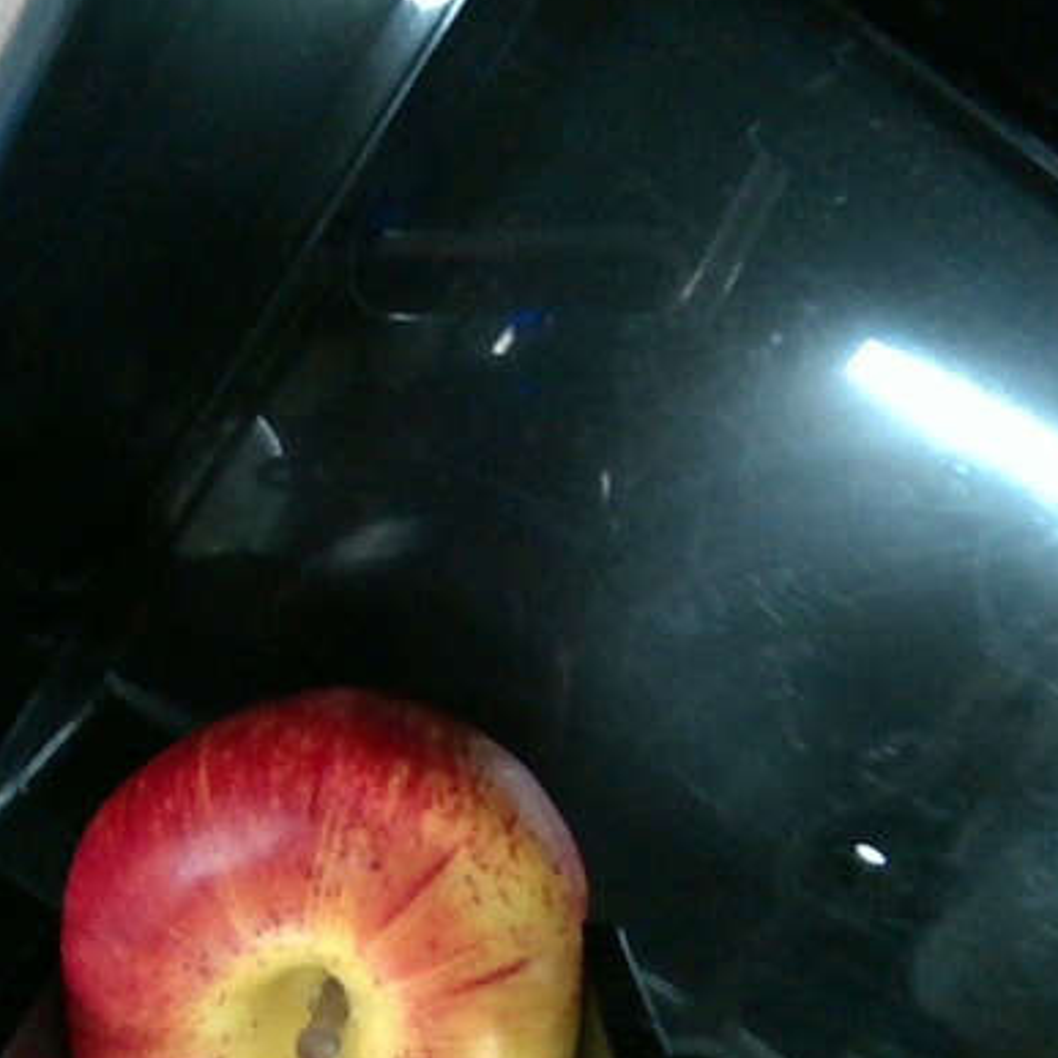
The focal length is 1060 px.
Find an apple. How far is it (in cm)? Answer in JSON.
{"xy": [329, 898], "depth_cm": 12.5}
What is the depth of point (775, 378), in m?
0.176
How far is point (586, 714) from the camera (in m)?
0.197
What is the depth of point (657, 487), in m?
0.184
